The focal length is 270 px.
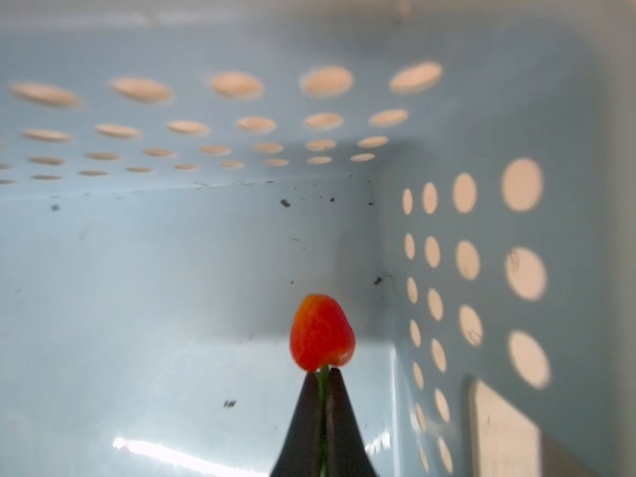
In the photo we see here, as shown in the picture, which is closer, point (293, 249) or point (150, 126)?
point (150, 126)

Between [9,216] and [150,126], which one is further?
[9,216]

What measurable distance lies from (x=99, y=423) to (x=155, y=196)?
0.095 metres

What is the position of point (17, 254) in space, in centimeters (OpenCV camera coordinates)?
(-12.4, 0.6, 10.8)

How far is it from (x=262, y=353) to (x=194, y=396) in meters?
0.034

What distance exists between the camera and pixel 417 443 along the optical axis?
0.110 meters

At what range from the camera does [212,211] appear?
112 mm

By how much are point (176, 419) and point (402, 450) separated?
101mm

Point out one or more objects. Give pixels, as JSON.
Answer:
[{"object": "strawberry", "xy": [321, 332]}]

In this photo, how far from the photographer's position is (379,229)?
118 mm

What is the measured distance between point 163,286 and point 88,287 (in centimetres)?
3.1

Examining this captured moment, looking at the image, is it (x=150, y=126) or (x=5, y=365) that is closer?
(x=150, y=126)

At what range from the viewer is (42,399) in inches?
4.40

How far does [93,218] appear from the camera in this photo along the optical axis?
0.108 meters

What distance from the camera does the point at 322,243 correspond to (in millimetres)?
117

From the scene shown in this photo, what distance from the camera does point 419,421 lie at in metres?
0.107

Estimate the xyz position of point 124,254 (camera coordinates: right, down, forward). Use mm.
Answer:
(-81, 6, 111)

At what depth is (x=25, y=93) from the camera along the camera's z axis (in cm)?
4.9
